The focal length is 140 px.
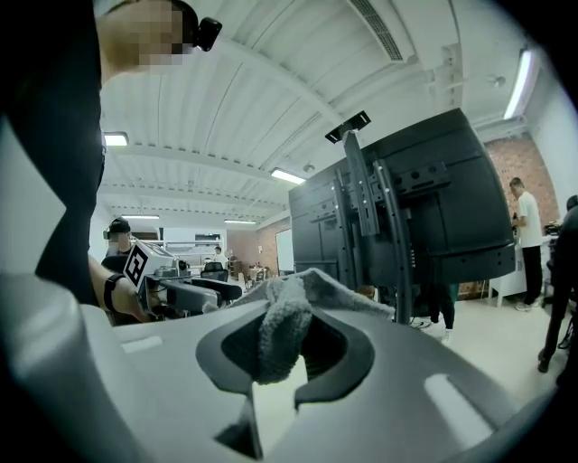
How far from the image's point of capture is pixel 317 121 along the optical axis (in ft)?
5.193

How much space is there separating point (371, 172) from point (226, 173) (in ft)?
9.133

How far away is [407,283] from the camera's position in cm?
34.9

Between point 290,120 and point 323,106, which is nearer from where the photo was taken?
point 323,106

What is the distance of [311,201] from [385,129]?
2.052m

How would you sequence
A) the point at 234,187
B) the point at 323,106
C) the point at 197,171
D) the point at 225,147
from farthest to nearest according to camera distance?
the point at 234,187
the point at 197,171
the point at 225,147
the point at 323,106

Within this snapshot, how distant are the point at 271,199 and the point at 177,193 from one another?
261.1 cm

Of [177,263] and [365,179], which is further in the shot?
[365,179]

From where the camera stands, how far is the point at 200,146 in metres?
1.735

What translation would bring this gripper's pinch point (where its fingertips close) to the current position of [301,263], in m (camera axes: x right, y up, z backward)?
(0.090, -0.169, -0.819)

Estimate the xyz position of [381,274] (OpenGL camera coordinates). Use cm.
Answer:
(38.8, -18.1, -49.8)

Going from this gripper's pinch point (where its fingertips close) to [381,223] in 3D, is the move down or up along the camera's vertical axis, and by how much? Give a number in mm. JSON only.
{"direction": "up", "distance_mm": 85}

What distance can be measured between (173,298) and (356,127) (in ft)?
3.153

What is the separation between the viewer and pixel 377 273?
0.510 meters

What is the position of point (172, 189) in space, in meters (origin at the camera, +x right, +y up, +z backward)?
(-2.908, 1.044, -2.700)

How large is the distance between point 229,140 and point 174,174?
1.517 m

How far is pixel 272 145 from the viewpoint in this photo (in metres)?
2.004

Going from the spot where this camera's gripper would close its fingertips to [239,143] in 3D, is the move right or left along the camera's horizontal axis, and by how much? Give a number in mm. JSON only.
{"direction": "left", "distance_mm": 773}

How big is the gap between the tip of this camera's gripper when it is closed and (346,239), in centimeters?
50.0

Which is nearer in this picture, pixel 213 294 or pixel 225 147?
pixel 213 294

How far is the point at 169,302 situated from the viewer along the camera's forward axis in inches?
5.13

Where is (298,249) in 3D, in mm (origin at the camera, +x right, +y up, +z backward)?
(66, -126, -967)

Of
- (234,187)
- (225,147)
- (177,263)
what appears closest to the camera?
(177,263)

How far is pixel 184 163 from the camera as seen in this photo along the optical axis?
1.780 metres

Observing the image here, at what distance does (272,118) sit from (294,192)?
1.306 meters

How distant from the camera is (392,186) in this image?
40.1 cm

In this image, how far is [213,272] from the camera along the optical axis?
7.493 ft
